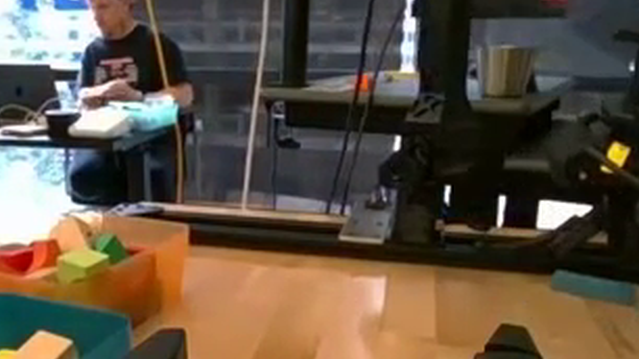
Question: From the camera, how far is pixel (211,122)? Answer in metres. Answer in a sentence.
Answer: From the lens, pixel (211,122) is about 3.556 m away.

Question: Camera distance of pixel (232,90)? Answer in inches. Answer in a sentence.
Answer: From where the picture was taken, pixel (232,90) is about 139.7 in away.

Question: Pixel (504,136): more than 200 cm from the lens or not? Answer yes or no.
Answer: No

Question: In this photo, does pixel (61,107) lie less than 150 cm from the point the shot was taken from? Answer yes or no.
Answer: No

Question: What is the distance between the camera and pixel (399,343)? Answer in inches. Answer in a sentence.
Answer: Pixel (399,343) sits 21.9 in from the camera.

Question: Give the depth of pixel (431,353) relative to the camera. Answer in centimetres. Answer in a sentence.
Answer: Measured from the camera, pixel (431,353) is 53.9 cm away.

